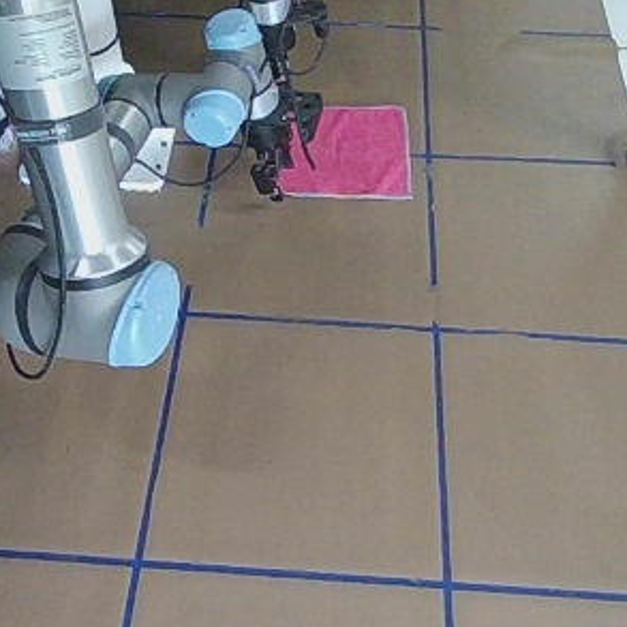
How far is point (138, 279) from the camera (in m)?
0.811
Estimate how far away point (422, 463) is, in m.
1.100
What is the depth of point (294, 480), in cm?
108.4
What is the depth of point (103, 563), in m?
1.018
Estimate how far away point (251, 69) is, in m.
1.109
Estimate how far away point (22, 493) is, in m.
1.074
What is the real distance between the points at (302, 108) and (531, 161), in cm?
49.4
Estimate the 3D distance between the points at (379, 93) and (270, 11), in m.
0.299
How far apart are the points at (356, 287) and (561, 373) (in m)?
0.345
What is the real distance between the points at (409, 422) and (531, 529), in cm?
22.0
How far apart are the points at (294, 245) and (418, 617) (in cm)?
64.0
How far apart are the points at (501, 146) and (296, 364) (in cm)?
62.5
